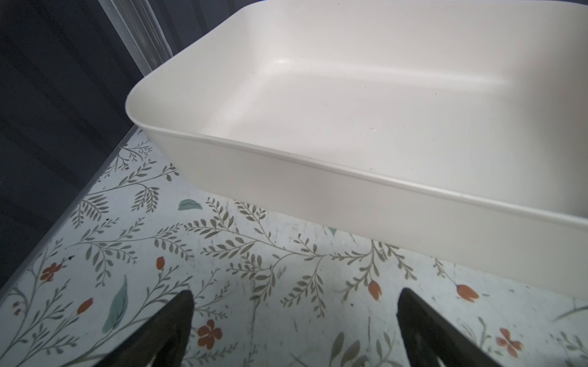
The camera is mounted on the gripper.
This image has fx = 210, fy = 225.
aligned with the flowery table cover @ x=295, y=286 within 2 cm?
No.
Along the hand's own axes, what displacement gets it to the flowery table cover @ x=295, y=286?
Right by 0.1 cm / down by 3.2 cm / forward by 3.2 cm.
